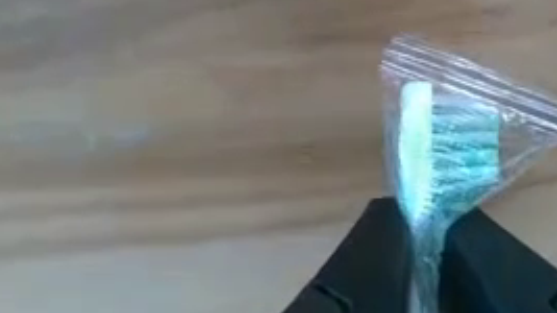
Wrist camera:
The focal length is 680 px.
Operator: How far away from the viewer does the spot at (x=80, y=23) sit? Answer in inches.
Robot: approximately 4.3 in
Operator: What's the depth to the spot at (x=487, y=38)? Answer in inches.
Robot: approximately 4.0 in
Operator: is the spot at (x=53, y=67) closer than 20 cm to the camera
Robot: yes
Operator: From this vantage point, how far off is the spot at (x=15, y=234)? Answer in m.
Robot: approximately 0.121 m
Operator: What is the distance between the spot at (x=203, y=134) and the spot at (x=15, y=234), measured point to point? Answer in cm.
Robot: approximately 3.7 cm
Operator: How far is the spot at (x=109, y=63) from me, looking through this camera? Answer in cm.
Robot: approximately 11.1 cm
